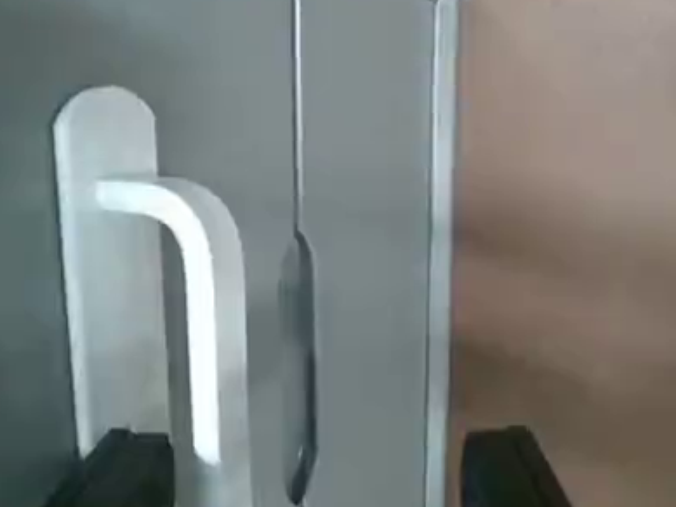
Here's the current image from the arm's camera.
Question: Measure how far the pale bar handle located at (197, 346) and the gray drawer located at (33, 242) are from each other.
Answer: Straight-line distance, the pale bar handle located at (197, 346) to the gray drawer located at (33, 242): 0.040 m.

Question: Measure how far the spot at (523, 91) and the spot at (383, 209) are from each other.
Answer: Straight-line distance, the spot at (523, 91) to the spot at (383, 209): 0.111 m.

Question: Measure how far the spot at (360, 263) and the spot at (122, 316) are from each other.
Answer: Straight-line distance, the spot at (360, 263) to the spot at (122, 316): 0.149 m.

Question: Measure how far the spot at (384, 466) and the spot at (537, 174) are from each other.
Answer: Straight-line distance, the spot at (384, 466) to the spot at (537, 174): 0.175 m.

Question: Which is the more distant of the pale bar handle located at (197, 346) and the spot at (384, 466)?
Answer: In terms of distance to the camera, between the pale bar handle located at (197, 346) and the spot at (384, 466) the larger belongs to the spot at (384, 466).

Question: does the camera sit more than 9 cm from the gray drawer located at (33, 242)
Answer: yes

